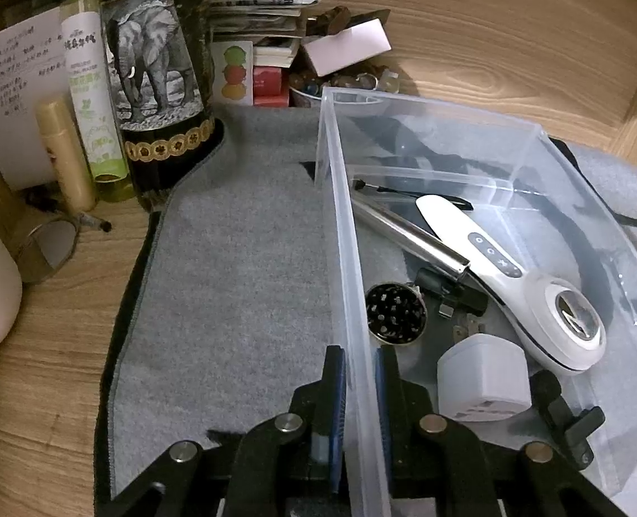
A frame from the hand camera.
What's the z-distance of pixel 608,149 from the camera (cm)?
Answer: Pixel 608,149 is at a depth of 40 centimetres.
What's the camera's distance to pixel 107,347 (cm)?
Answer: From the viewpoint of this photo, pixel 107,347 is 17 centimetres away.
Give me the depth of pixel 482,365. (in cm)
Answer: Seen from the camera, pixel 482,365 lies at a depth of 12 centimetres.
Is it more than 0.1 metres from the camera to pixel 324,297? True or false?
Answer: true
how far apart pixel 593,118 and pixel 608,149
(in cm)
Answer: The distance of pixel 593,118 from pixel 608,149 is about 8 centimetres.
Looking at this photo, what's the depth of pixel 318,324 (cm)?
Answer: The depth of pixel 318,324 is 18 centimetres.
